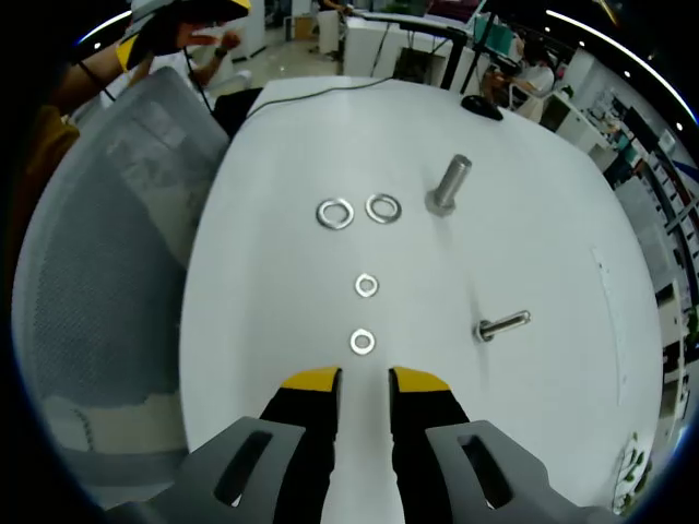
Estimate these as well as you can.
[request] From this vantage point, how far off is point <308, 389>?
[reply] 81 millimeters
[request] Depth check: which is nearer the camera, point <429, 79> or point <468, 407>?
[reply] point <468, 407>
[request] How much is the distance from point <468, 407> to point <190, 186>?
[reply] 371 millimeters
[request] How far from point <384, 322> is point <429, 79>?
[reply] 2091 millimeters
